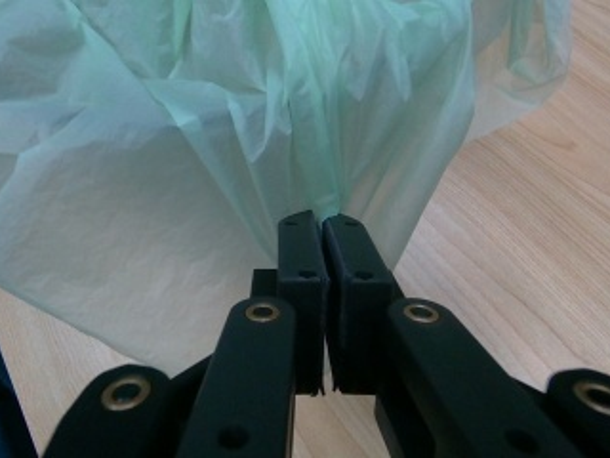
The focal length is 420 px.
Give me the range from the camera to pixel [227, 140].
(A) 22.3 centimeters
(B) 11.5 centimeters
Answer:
B
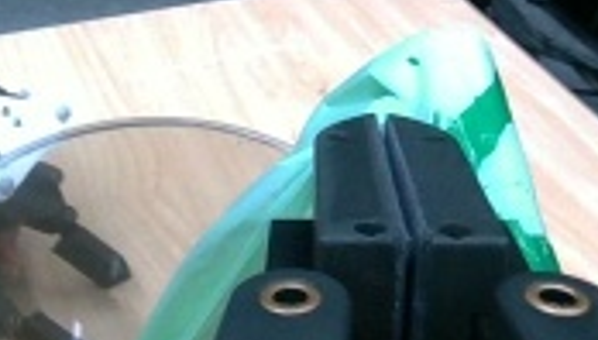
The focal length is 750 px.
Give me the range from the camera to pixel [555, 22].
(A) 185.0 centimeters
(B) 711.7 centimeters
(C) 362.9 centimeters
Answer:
A
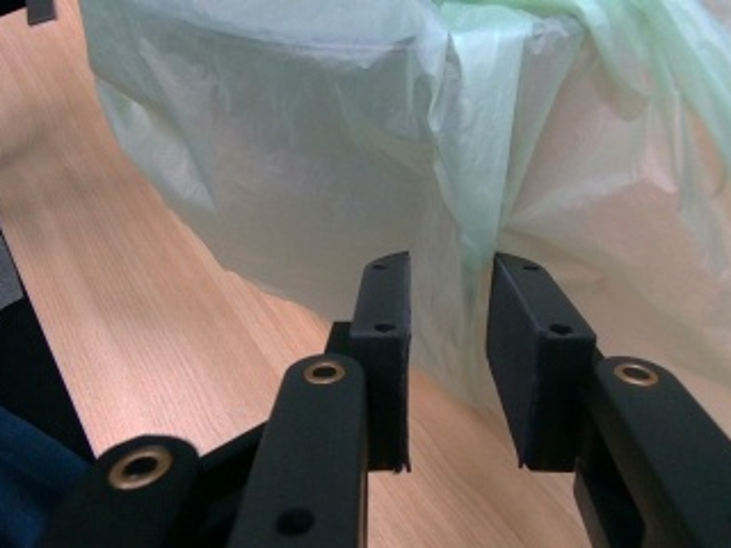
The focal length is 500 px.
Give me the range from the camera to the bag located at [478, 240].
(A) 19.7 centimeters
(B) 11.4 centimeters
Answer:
B
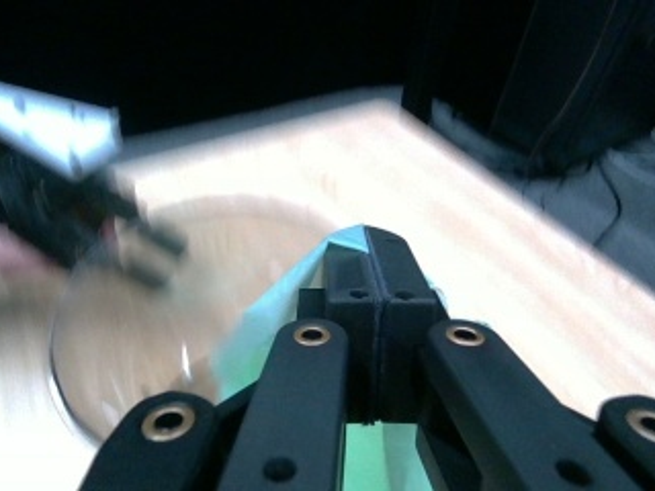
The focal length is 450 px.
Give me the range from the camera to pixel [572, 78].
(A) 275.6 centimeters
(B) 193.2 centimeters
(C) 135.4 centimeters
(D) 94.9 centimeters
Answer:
C
